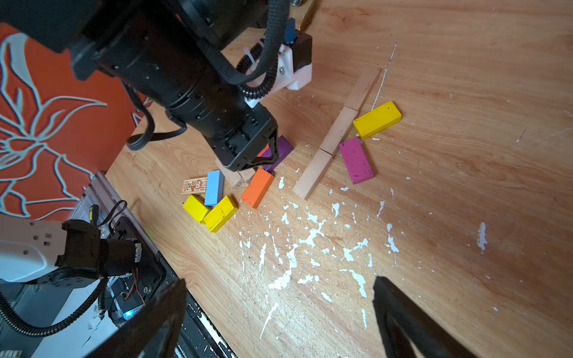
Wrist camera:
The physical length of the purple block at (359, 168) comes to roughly 6.2 cm.
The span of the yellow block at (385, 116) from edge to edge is 3.2 cm.
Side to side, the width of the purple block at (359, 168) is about 2.9 cm.
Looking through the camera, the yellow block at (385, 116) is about 29.3 cm away.
